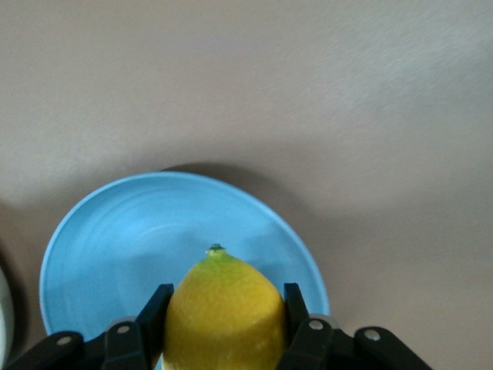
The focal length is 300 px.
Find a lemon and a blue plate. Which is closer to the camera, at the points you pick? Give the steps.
Lemon: at (225, 323), depth ≈ 11.3 cm
Blue plate: at (132, 238), depth ≈ 21.7 cm
Depths: 11.3 < 21.7
Answer: lemon
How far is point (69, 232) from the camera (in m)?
0.207
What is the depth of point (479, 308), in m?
0.199
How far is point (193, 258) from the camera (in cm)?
21.5
